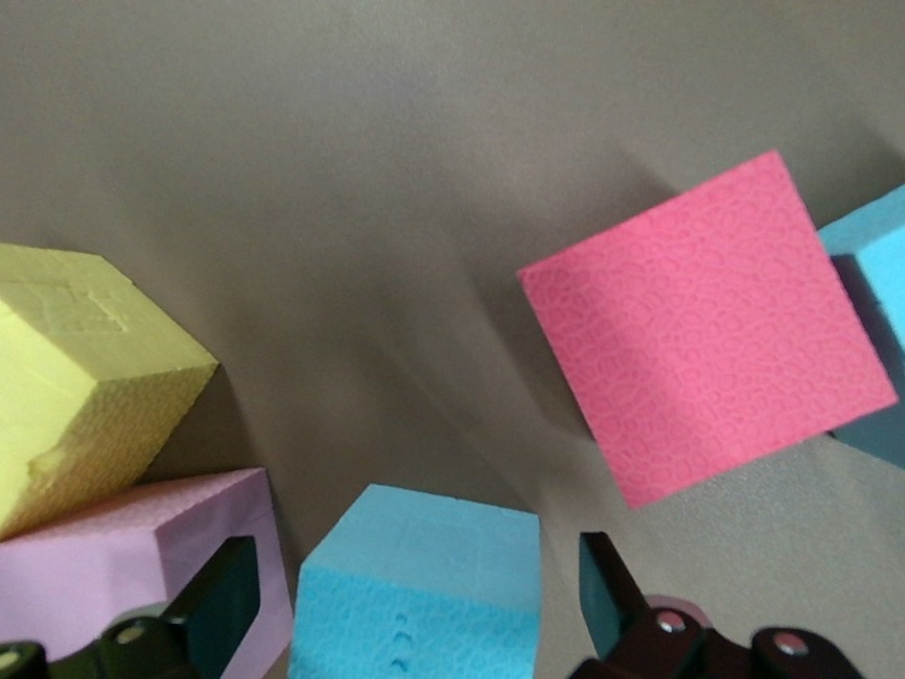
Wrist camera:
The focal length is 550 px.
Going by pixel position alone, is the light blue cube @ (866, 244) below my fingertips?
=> No.
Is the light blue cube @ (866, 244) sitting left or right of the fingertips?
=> Right!
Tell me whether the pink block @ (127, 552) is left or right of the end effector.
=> That's left.
